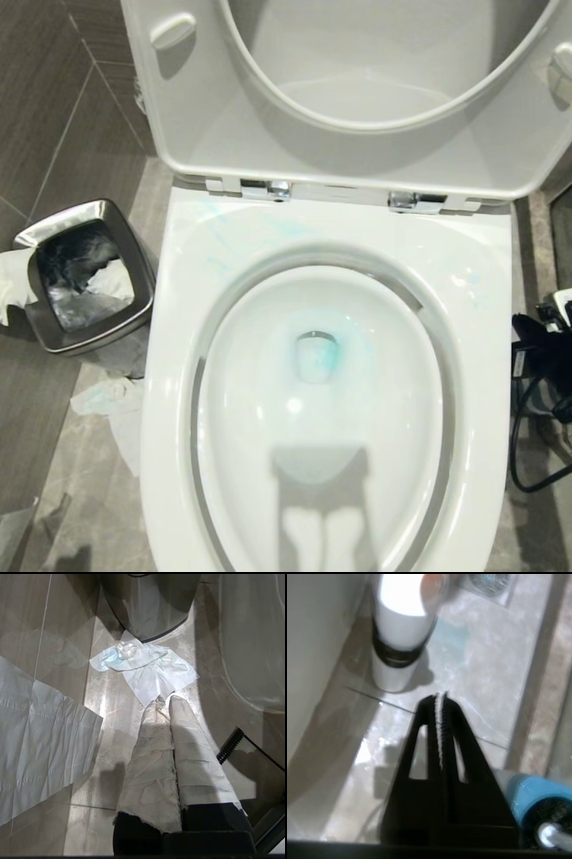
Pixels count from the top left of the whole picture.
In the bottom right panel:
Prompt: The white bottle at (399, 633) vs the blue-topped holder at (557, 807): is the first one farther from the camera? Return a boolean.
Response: false

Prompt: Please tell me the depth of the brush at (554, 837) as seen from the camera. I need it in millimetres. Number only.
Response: 253

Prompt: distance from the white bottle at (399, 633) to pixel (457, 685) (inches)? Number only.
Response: 9.7

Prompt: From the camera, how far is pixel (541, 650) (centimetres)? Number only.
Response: 46.4

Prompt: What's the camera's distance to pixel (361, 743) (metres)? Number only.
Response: 0.398

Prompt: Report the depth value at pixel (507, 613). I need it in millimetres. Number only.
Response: 485

